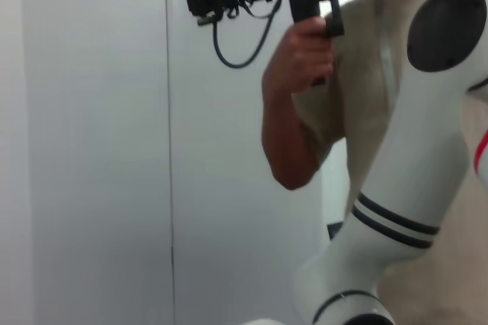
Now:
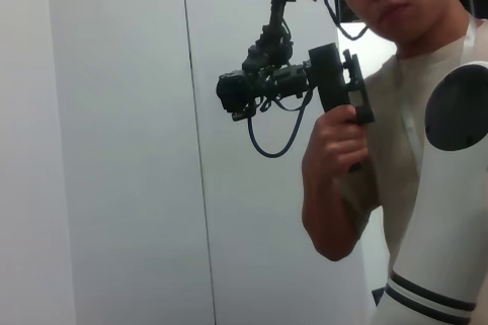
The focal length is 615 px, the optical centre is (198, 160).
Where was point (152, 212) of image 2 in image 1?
[115, 131]
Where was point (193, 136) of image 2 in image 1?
[163, 56]
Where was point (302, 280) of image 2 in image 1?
[260, 210]
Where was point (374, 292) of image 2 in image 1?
[329, 226]
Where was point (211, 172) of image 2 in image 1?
[178, 95]
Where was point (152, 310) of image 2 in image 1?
[108, 228]
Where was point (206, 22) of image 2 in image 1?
out of view
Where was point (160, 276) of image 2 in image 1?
[119, 196]
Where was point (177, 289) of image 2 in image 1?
[135, 209]
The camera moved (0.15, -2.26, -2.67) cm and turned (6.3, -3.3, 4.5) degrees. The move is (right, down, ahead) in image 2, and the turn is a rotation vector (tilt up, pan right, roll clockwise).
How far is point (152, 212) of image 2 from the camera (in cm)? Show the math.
Same point in image 1: (115, 131)
Lens distortion: small
With the camera's turn undone = (115, 131) rotated by (-6.3, 3.3, -4.5) degrees = (151, 204)
Disparity in y = 204 - 212 = -8 px, too small to triangulate
Depth ~ 145.9 cm
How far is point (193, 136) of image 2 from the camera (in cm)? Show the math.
Same point in image 1: (163, 56)
Lens distortion: small
With the camera's turn undone = (163, 56) rotated by (-6.3, 3.3, -4.5) degrees = (193, 126)
Disparity in y = 126 - 136 = -10 px
Pixels from centre = 126 - 160 = -34 px
Depth = (focal length * move down - pixels from centre * move ahead) / disparity = (615 * (-2.26) - (-34) * (-2.67)) / (-10) = (-1389.9 - 90.78) / (-10) = -1480.68 / (-10) = 148.1 cm
